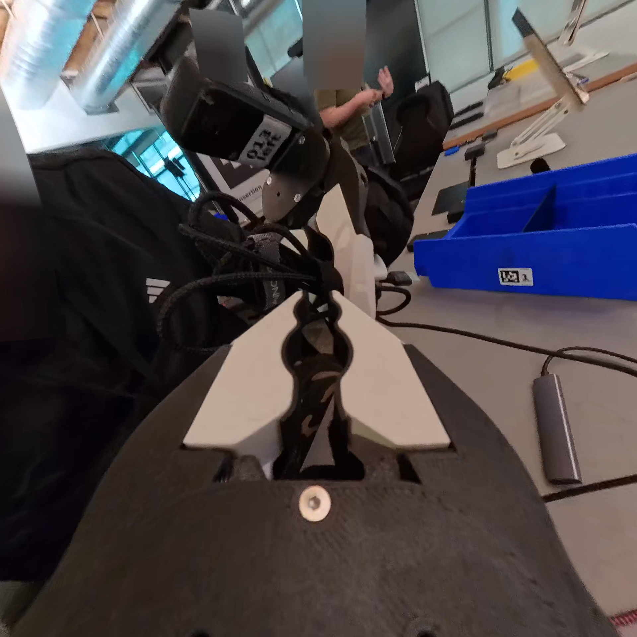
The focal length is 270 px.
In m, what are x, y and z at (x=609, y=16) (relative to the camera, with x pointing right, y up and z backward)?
(3.148, 3.263, -2.890)

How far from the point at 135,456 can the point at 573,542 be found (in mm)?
288

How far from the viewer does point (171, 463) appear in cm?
5.9

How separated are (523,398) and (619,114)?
3.707 ft

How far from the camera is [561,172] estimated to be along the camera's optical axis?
1.399 feet

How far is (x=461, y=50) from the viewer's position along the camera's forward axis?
3484mm

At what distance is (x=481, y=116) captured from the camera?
5.177 ft

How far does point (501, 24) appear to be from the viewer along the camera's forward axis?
3240 mm

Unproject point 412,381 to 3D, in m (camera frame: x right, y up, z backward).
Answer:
(0.028, -0.019, -0.080)

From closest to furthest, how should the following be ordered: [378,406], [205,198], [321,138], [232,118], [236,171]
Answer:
[378,406], [205,198], [232,118], [321,138], [236,171]

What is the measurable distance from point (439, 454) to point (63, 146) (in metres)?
5.225

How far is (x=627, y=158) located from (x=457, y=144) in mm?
1309

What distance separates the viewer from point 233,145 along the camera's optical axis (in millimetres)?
179

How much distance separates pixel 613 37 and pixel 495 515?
5.346 metres

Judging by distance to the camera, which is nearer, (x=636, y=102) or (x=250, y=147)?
(x=250, y=147)

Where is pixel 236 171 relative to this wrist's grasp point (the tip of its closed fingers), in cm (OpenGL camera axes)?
(-21.3, 36.5, -53.6)

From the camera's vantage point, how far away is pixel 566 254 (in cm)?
32.0

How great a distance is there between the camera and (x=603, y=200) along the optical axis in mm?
410

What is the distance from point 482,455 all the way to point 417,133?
8.853ft

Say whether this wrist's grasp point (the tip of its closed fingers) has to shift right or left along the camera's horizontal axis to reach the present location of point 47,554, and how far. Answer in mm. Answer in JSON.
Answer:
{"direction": "left", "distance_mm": 244}

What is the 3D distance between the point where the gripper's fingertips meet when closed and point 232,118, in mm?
118

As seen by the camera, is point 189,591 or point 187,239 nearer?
point 189,591

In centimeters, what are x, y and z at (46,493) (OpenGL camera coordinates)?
(-23.9, -15.4, -23.5)

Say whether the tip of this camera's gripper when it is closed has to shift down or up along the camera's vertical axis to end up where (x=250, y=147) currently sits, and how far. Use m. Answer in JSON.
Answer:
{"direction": "up", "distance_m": 0.106}

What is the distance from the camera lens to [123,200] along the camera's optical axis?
325 mm

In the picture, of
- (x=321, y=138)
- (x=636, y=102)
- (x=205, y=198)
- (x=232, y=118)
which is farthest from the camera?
(x=636, y=102)
